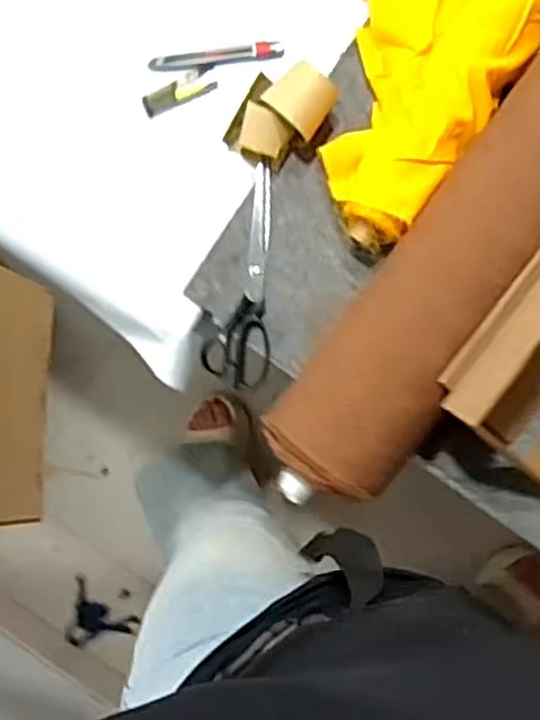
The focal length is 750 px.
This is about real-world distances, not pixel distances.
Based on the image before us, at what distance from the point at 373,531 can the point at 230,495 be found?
27.5cm

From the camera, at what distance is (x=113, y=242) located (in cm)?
79.0

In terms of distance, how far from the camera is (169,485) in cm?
118.9

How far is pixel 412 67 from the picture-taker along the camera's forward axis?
2.415 feet

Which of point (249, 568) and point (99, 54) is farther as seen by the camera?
point (99, 54)

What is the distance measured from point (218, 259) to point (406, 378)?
248 millimetres

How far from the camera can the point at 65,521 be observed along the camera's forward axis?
156.0 centimetres

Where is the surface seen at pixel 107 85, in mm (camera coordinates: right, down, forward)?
(-174, -293, 807)

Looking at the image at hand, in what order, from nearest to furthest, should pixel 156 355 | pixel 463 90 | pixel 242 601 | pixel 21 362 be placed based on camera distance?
pixel 21 362 < pixel 242 601 < pixel 463 90 < pixel 156 355

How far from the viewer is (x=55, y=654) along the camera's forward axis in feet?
4.95

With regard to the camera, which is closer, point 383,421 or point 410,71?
point 383,421

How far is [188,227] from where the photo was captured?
784 mm

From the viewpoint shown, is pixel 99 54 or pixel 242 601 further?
pixel 99 54

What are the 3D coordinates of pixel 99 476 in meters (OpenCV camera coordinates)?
(-0.353, 0.243, 1.532)

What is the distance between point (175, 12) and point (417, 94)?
0.907ft

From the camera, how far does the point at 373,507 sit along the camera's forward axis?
1263mm

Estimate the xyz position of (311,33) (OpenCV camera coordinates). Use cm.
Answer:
(4.2, -33.3, 77.5)

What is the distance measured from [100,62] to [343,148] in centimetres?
28.5

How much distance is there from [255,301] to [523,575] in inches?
34.94

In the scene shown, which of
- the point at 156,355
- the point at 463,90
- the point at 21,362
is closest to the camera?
the point at 21,362

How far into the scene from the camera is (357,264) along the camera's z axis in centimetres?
76.6

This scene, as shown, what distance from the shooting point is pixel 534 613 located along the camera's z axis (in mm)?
1320

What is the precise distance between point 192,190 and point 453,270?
298mm
